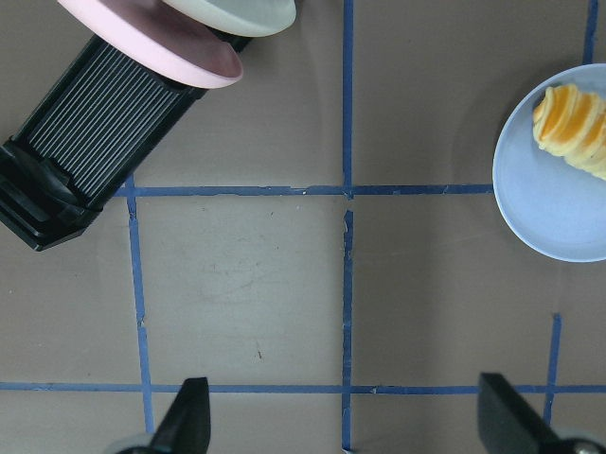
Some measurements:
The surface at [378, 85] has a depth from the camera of 457 millimetres.
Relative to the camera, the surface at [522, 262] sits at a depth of 491 millimetres.
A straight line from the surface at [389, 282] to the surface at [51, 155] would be 386 millimetres long.
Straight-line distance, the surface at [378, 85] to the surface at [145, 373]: 425 millimetres.
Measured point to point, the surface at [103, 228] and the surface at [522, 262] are 470 millimetres apart.
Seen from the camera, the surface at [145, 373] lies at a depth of 527 millimetres.
